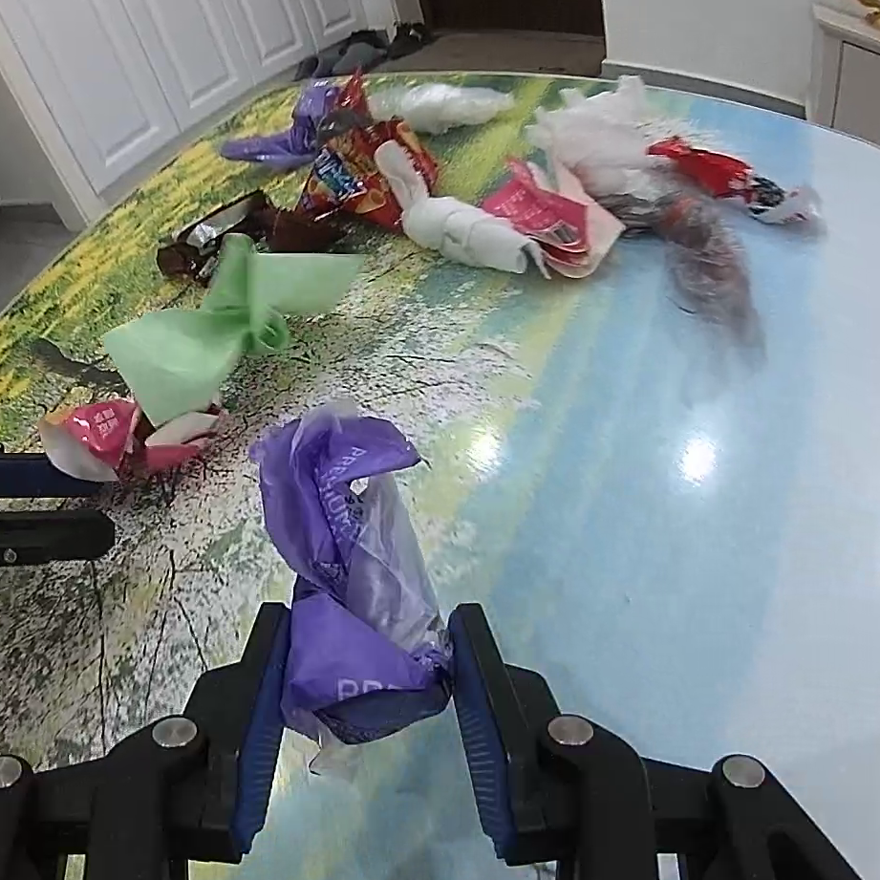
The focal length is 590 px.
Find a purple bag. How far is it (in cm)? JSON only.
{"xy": [371, 658], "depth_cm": 10.1}
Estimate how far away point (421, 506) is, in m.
0.188
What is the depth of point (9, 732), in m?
0.174
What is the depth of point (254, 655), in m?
0.099
